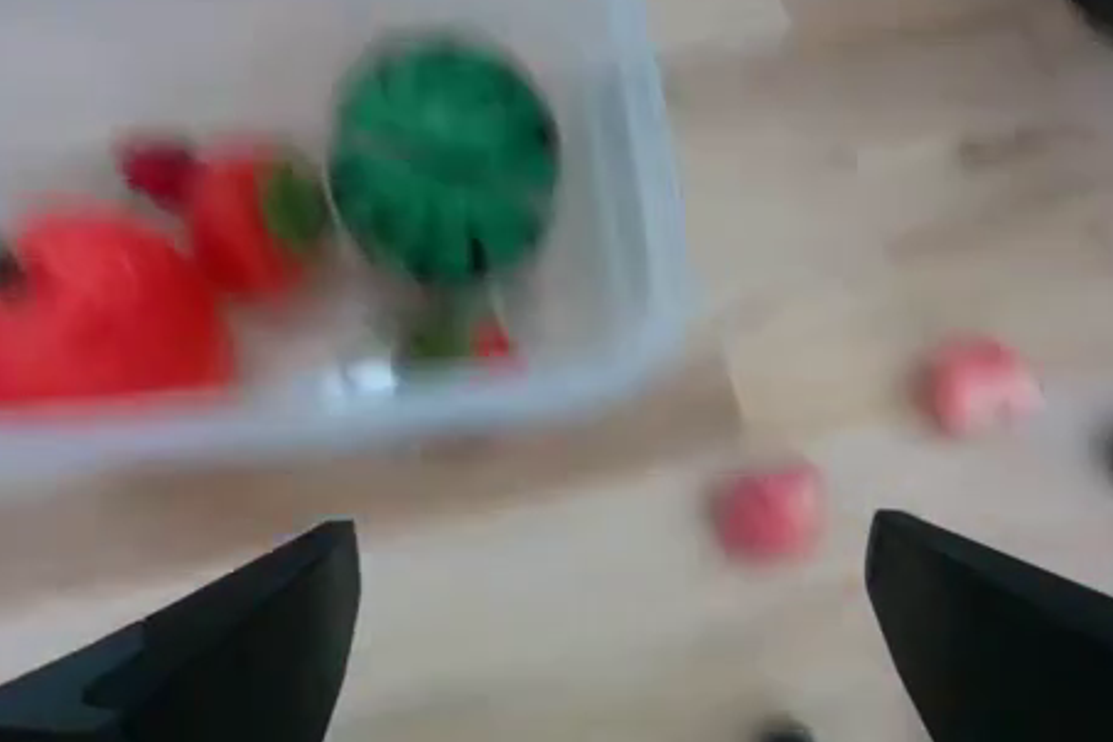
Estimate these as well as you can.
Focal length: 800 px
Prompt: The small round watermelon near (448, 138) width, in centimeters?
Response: 5.8 cm

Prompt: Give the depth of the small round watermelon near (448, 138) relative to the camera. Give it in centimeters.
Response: 19.5 cm

